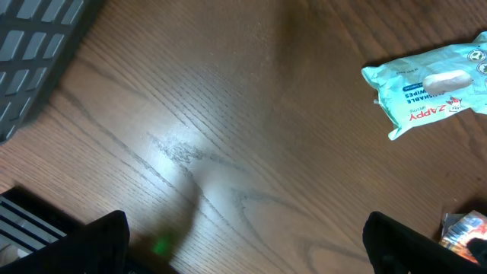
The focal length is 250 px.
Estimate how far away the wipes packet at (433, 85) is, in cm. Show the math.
Actual span ~ 6.9 cm
Edge pixels: (424, 53), (444, 118)
Span in pixels = sqrt((444 - 424)**2 + (118 - 53)**2) = 68 px
Depth = focal length * actual span / span in pixels = 250 * 6.9 / 68 = 25.4 cm
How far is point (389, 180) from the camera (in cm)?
30.4
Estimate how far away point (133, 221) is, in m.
0.33
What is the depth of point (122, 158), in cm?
30.3
